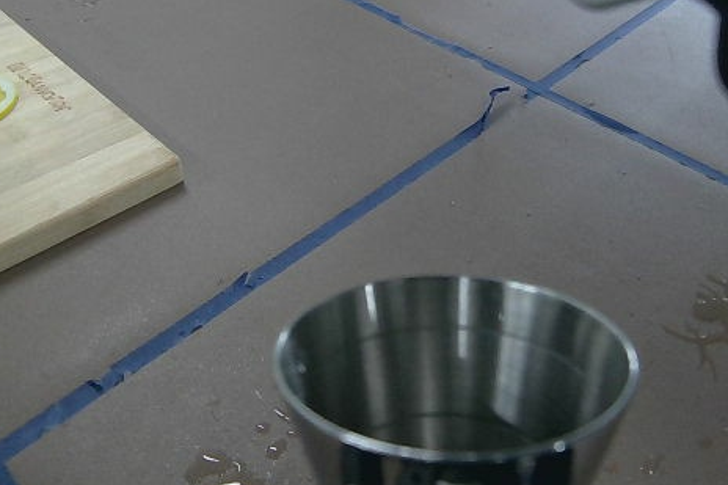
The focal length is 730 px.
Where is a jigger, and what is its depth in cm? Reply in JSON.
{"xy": [458, 404], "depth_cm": 17.4}
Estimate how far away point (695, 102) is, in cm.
51.5
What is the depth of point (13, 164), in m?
0.40
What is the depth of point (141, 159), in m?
0.41
